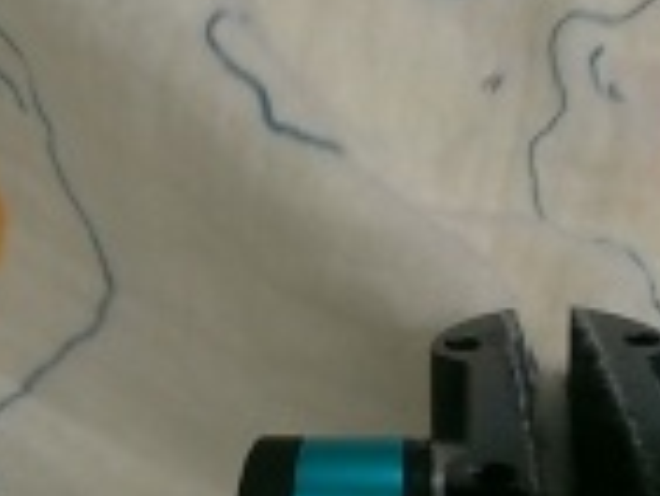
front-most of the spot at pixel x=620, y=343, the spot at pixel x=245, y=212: the spot at pixel x=620, y=343
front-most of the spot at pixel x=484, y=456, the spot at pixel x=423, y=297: the spot at pixel x=484, y=456
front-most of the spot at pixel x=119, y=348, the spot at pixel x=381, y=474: the spot at pixel x=381, y=474
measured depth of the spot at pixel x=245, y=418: 11.4 cm
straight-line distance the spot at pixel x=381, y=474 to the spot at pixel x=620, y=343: 2.9 cm
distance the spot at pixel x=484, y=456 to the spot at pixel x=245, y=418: 4.1 cm
